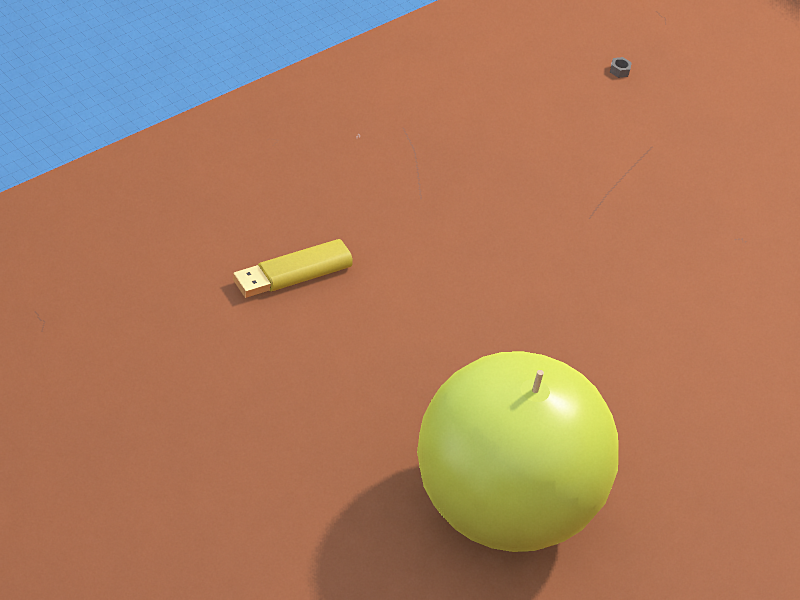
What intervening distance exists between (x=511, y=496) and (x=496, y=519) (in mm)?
12

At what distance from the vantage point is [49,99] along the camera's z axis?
79.27 inches

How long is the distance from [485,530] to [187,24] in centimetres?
151.0

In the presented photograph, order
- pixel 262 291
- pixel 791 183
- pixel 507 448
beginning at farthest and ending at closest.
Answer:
1. pixel 791 183
2. pixel 262 291
3. pixel 507 448

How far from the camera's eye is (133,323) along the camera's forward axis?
2.587 feet

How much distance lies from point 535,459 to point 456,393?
0.135ft

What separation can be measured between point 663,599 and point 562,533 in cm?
5.5

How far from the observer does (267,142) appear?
877mm

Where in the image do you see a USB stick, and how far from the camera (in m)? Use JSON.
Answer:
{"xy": [293, 268], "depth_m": 0.811}

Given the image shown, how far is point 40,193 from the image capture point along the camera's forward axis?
2.736 feet

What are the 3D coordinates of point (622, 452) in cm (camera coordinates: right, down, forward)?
(9.1, 6.3, 77.6)

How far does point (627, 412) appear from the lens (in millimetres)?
791

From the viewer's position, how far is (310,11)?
2178mm

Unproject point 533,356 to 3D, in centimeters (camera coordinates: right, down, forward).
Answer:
(5.1, 2.1, 71.6)

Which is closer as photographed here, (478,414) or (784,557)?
(478,414)

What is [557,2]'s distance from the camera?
0.983 meters

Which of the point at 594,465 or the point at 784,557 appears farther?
the point at 784,557

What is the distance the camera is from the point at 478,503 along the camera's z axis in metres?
0.692
